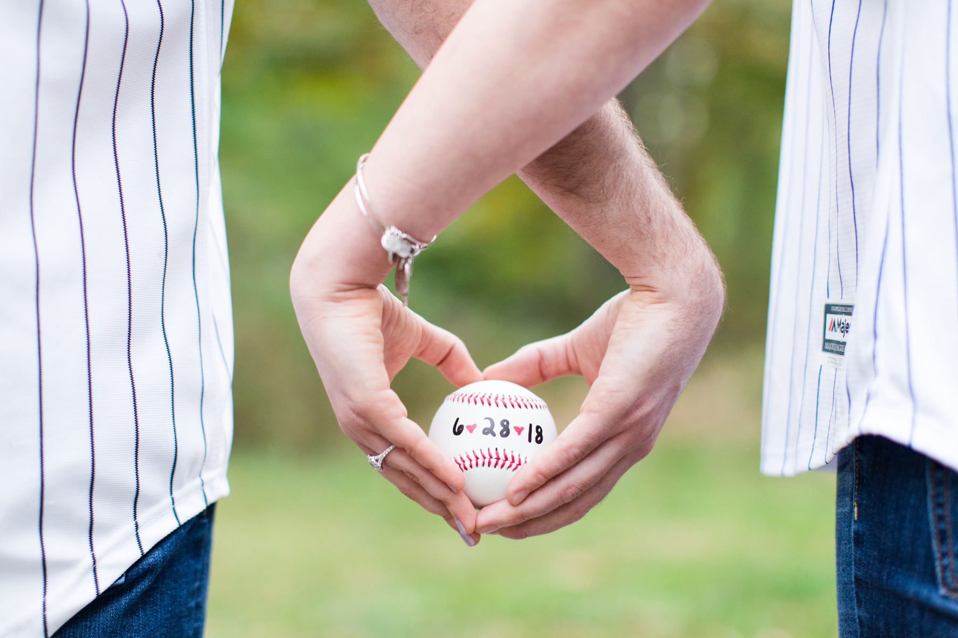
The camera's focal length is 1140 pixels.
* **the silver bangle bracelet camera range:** 55 cm
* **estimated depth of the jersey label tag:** 58 cm
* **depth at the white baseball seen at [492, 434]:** 75 cm
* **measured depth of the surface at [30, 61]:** 53 cm
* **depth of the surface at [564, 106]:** 52 cm
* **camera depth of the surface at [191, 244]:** 59 cm
